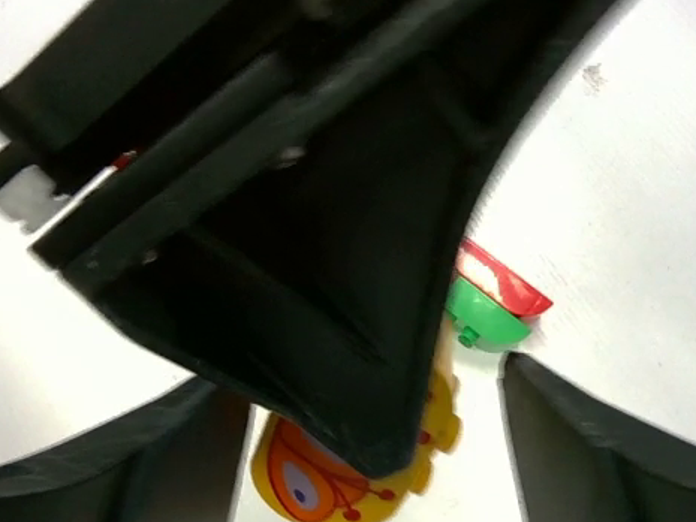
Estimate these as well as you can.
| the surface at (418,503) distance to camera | 0.31 meters |
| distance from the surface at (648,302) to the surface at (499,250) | 0.09 meters |
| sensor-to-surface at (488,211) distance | 0.35 meters |
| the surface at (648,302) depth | 0.32 meters |
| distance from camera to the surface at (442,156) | 0.09 meters |
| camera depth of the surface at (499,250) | 0.34 meters |
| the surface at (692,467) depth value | 0.07 meters |
